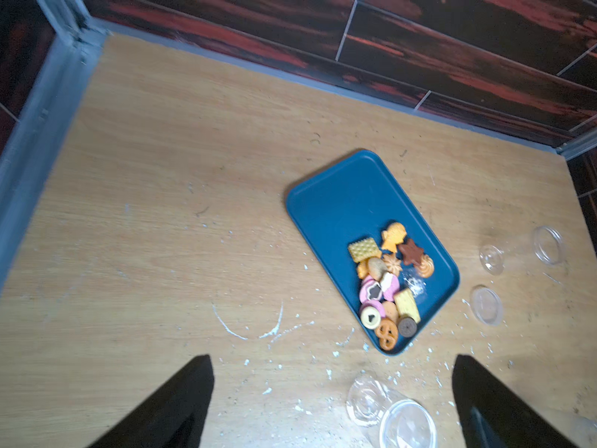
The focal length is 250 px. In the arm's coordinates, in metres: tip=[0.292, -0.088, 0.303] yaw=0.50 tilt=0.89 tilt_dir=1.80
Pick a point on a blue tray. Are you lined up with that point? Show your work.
Blue tray: pixel (343, 206)
Going straight down, the gripper lands at: (263, 343)
Gap right in the picture ≈ 0.123 m
Gap up in the picture ≈ 0.214 m
Picture right, in the arm's axes = (cos(yaw), sin(yaw)) = (cos(0.50), sin(0.50)) = (0.878, 0.479)
Picture up, in the arm's axes = (-sin(yaw), cos(yaw)) = (-0.479, 0.878)
Move = gap right × picture right + gap up × picture up = 0.123 × (0.878, 0.479) + 0.214 × (-0.479, 0.878) = (0.005, 0.247) m
Target = tip + move = (0.292, -0.088) + (0.005, 0.247) = (0.297, 0.159) m
Distance to move = √(0.005² + 0.247²) = 0.247 m
Lined up (within 0.02 m)? 0.247 ≥ 0.02, so no
